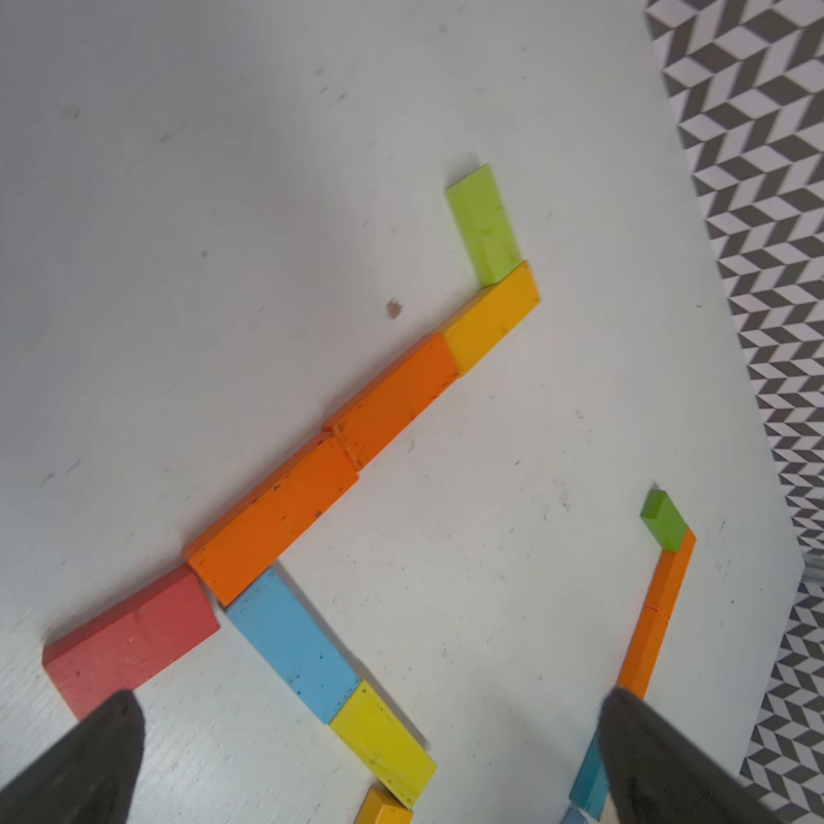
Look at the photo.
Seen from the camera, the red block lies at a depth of 0.190 m.
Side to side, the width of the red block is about 0.032 m.
